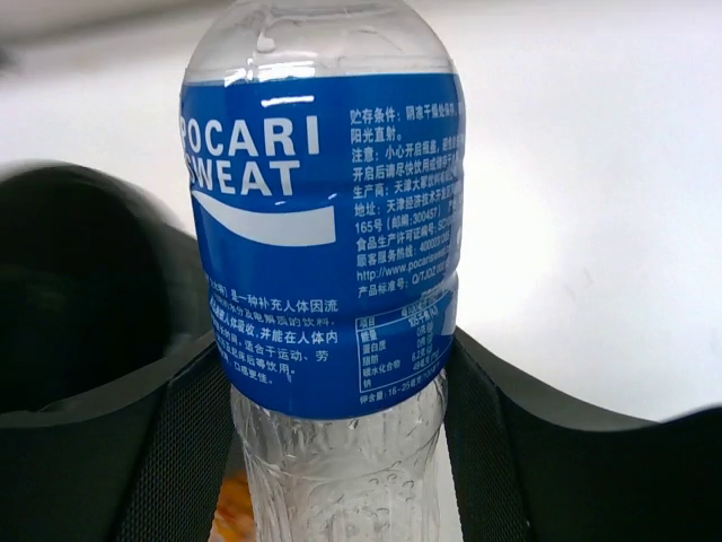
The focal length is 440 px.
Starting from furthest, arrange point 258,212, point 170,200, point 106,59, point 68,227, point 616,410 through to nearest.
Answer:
point 106,59 > point 170,200 > point 616,410 > point 68,227 > point 258,212

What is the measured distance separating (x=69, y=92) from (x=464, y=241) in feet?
1.943

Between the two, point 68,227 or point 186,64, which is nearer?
point 68,227

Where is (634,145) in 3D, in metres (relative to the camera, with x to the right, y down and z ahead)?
(0.260, -0.126, 0.415)

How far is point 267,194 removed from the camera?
0.261 ft

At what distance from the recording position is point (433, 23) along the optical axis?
488 mm

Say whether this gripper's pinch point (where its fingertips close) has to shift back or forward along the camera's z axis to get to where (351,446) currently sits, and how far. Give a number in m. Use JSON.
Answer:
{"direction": "back", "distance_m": 0.038}

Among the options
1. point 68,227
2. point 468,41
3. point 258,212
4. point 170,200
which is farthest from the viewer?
point 170,200

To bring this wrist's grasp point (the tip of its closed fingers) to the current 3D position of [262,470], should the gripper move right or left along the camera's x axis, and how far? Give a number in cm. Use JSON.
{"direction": "left", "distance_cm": 2.1}

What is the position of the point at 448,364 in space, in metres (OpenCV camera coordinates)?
(0.025, 0.024, 0.125)

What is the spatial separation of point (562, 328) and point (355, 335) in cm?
36.9

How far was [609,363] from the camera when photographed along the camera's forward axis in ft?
1.279

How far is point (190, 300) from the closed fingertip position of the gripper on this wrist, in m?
0.107

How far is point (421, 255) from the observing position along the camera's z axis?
89mm

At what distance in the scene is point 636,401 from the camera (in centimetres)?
38.0

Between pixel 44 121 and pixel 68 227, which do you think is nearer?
pixel 68 227

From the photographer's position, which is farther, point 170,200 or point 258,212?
point 170,200

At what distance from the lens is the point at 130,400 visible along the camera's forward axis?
0.080 m

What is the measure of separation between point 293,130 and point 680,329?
0.427 m

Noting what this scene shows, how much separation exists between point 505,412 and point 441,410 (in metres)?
0.049

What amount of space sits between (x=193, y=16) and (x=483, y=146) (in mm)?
428

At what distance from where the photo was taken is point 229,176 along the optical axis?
0.081 metres

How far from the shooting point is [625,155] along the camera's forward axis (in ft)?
1.365

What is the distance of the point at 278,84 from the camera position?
0.239 feet

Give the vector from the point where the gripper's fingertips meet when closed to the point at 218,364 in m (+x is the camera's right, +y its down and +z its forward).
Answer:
(-0.031, 0.006, -0.036)

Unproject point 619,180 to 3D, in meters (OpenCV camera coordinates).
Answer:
(0.244, -0.092, 0.413)
